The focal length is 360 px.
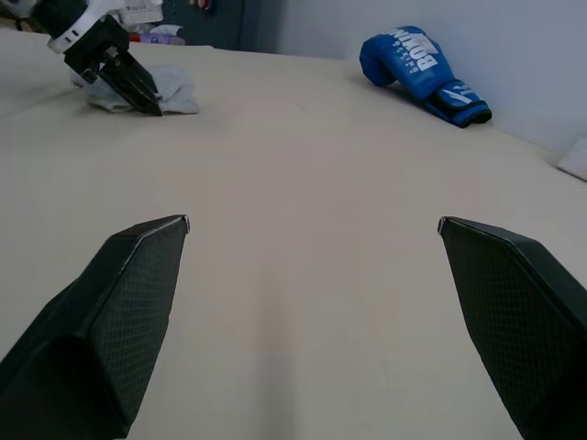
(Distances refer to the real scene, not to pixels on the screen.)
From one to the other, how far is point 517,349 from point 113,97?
42.9 cm

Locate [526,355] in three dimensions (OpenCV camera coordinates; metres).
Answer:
(0.042, 0.025, 0.065)

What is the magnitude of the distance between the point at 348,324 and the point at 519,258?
145 millimetres

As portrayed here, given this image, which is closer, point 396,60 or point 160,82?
point 160,82

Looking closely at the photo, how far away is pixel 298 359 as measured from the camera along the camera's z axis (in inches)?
7.05

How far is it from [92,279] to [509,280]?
78 mm

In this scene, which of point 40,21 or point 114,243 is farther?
point 40,21

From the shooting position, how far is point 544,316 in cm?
6.1

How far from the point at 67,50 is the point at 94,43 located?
2.5 centimetres

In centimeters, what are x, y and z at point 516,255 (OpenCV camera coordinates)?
(4.3, 0.7, 6.9)

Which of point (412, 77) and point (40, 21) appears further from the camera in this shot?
point (412, 77)

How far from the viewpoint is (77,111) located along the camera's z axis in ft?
1.213

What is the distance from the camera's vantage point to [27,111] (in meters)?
0.349

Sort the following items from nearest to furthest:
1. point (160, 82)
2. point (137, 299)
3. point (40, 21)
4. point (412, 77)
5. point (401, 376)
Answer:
point (137, 299)
point (401, 376)
point (40, 21)
point (160, 82)
point (412, 77)

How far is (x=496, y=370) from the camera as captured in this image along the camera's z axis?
0.241ft

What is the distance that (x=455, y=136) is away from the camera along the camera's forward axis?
59.4 centimetres

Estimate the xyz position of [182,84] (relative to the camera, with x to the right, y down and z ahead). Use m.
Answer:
(-0.150, -0.179, 0.485)

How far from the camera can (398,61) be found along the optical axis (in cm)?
68.7

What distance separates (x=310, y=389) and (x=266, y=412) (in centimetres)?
2.4

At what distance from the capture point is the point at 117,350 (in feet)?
0.202

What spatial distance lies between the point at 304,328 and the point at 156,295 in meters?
0.130

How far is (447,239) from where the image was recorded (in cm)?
10.0

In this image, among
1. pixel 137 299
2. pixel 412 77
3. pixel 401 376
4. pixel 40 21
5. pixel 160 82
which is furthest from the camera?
pixel 412 77
